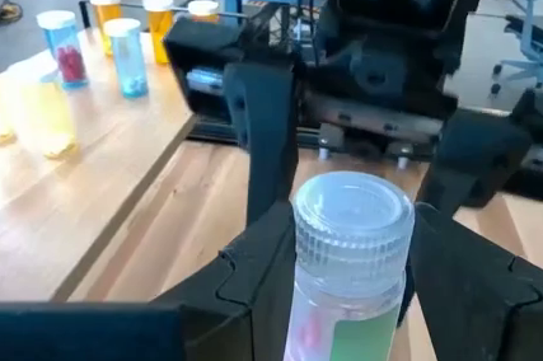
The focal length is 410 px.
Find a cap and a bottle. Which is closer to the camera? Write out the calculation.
Cap: pixel (354, 212), depth: about 10.4 cm
Bottle: pixel (157, 4), depth: about 38.5 cm
Depths: 10.4 < 38.5
Answer: cap
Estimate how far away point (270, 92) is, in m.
0.160
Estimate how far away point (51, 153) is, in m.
0.280
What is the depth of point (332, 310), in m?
0.107
